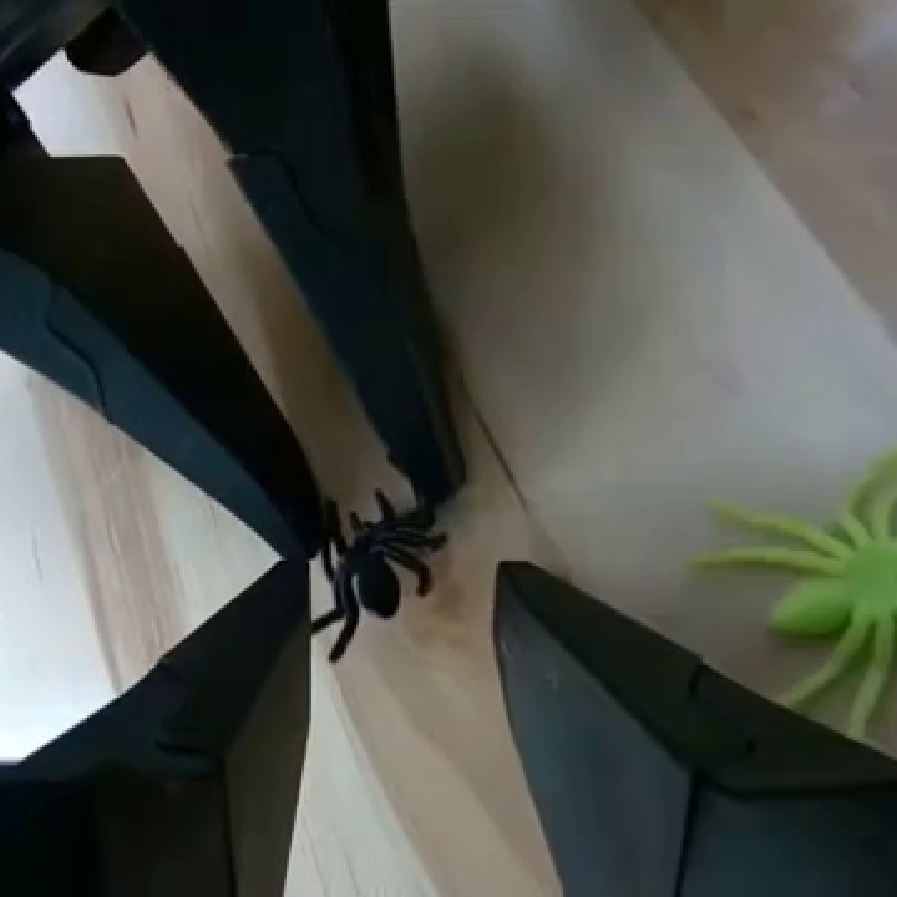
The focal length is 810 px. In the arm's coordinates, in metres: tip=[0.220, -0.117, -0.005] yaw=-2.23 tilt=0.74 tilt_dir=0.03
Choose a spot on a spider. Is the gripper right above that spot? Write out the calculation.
Spider: at (394, 539)
Spot straight below the gripper: (429, 597)
Offset right in the image ≈ -0.003 m
Offset up in the image ≈ 0.008 m
Image right, in the arm's axes = (cos(yaw), sin(yaw)) = (cos(-2.23), sin(-2.23)) = (-0.612, -0.790)
Image up, in the arm's axes = (-sin(yaw), cos(yaw)) = (0.790, -0.612)
Move = offset right · image right + offset up · image up = -0.003 · (-0.612, -0.790) + 0.008 · (0.790, -0.612) = (0.008, -0.003) m
Target = tip + move = (0.220, -0.117) + (0.008, -0.003) = (0.228, -0.120) m
Distance to move = √(0.008² + (-0.003)²) = 0.009 m
Lined up (within 0.02 m)? 0.009 < 0.02, so yes
